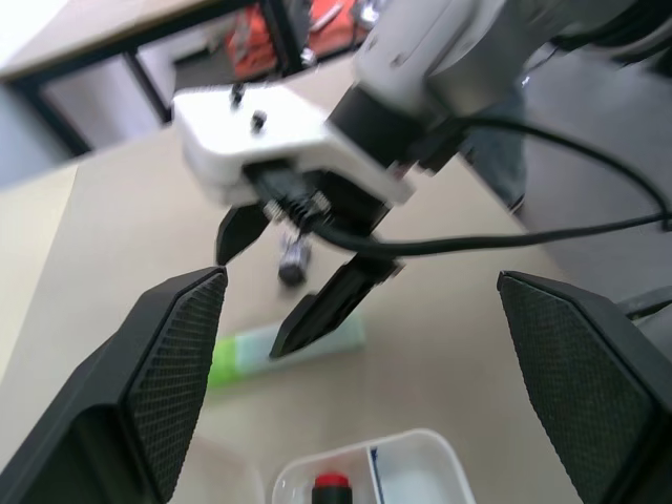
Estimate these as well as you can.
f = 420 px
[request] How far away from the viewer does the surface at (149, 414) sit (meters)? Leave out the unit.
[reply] 0.062
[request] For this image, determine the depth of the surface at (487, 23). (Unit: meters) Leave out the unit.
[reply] 0.158
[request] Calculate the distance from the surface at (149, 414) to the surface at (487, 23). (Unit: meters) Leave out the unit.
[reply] 0.172
